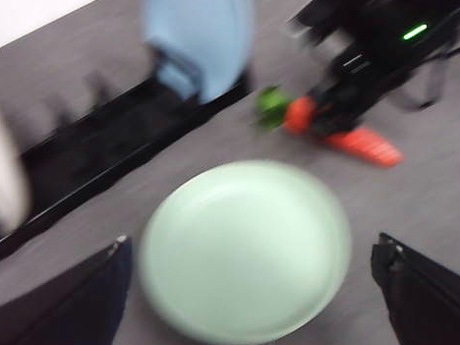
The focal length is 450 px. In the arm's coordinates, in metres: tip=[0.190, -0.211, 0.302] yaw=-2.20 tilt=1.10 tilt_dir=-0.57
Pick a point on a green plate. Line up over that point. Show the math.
Green plate: at (245, 250)
Where the gripper would land: below the picture
Gap right in the picture ≈ -0.042 m
Gap up in the picture ≈ 0.176 m
Picture right, in the arm's axes = (cos(yaw), sin(yaw)) = (cos(-2.20), sin(-2.20)) = (-0.589, -0.808)
Picture up, in the arm's axes = (-sin(yaw), cos(yaw)) = (0.808, -0.589)
Move = gap right · picture right + gap up · picture up = -0.042 · (-0.589, -0.808) + 0.176 · (0.808, -0.589) = (0.167, -0.070) m
Target = tip + move = (0.190, -0.211) + (0.167, -0.070) = (0.357, -0.281) m
Length of the move = √(0.167² + (-0.070)²) = 0.181 m
Already lined up (within 0.02 m)? 0.181 ≥ 0.02, so no
